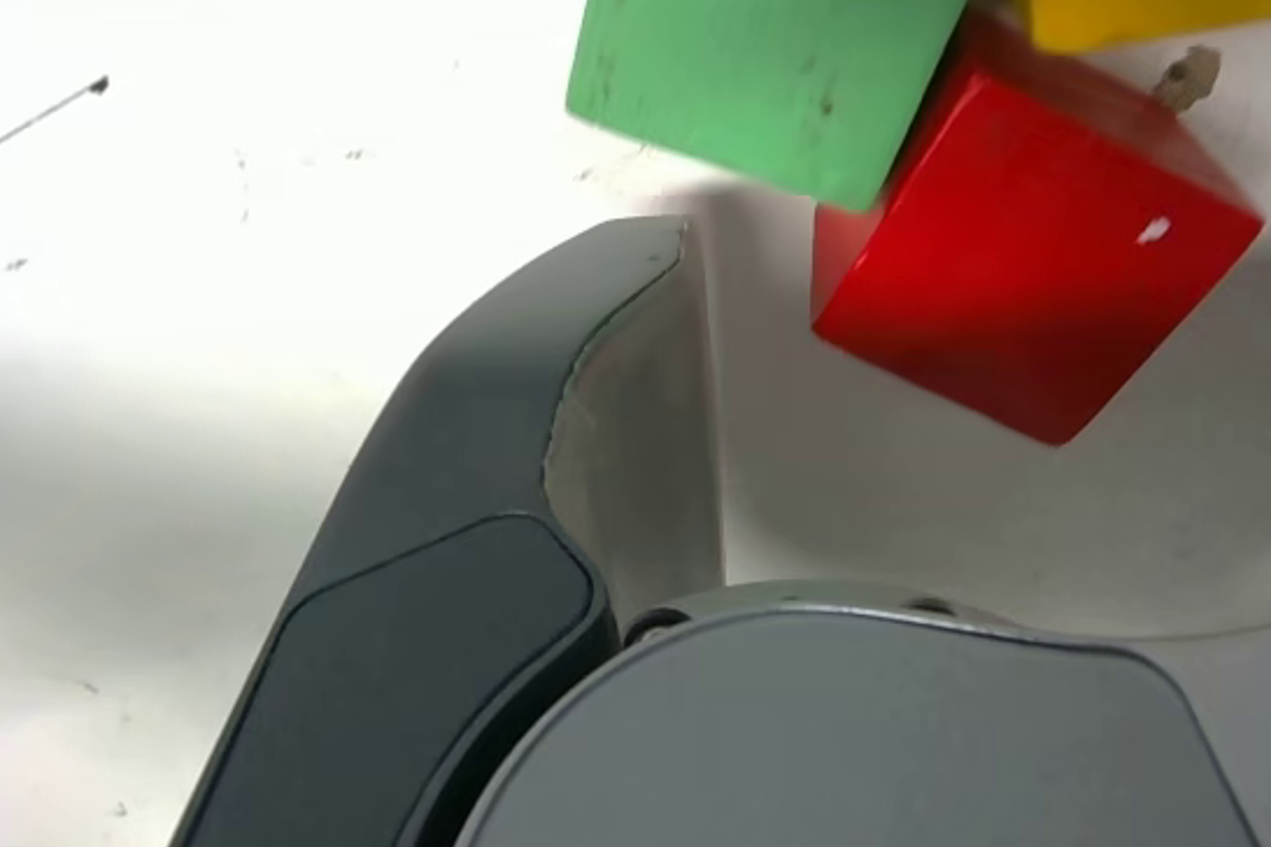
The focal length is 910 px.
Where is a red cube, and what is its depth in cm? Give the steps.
Position in the image: (1053, 224)
Endpoints: (904, 151), (1152, 347)
Size in the image = √((1152 − 904)² + (347 − 151)²) = 316 px
Physical size ≈ 3.9 cm
Depth = focal length × physical size / size in the image = 910 × 3.9 / 316 = 11.2 cm
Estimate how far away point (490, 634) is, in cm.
6.6
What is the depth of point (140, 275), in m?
0.185
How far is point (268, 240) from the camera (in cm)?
17.5
